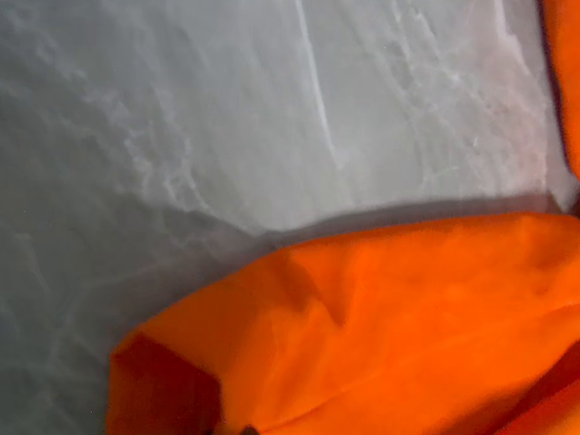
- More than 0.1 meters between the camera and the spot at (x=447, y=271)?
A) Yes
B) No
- A) Yes
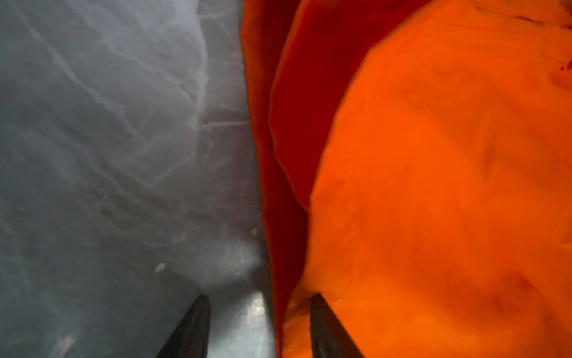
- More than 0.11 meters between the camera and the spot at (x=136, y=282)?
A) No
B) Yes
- A) No
